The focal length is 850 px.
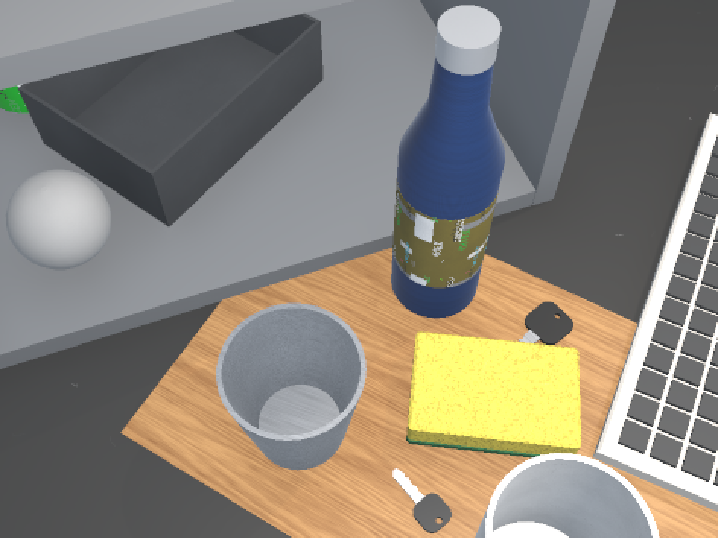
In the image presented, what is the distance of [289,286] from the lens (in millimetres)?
592

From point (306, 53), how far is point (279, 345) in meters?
0.239

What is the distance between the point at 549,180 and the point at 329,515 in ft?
0.915

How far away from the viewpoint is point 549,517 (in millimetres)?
489

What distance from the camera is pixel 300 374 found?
54.0 centimetres

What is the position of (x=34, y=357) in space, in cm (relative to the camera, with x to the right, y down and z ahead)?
(-21.6, 5.9, 56.3)

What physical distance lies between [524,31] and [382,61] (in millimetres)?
158

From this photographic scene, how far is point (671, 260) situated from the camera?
586 mm

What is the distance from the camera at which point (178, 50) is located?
2.257 feet

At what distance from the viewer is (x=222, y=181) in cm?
62.0

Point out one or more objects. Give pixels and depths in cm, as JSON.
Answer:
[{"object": "sponge", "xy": [495, 395], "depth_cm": 52.0}, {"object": "bottle", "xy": [449, 170], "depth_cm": 45.2}, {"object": "bin", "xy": [174, 107], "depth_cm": 65.5}, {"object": "ball", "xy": [58, 219], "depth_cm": 53.0}]

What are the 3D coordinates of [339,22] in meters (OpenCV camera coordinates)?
(-0.016, -0.209, 0.710)

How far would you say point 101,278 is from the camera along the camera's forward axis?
0.576 m

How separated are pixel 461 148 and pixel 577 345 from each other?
0.628 feet

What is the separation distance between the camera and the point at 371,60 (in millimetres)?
686
